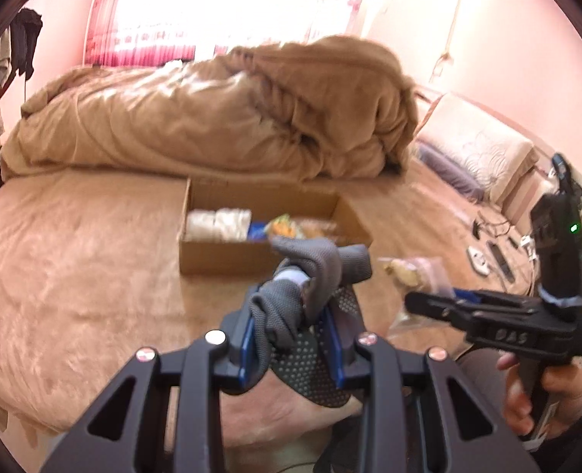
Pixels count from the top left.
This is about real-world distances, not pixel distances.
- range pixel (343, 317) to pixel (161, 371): 76 mm
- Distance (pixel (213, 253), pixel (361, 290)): 214 mm
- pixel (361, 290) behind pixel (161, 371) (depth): 268 mm
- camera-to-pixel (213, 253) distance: 250 mm
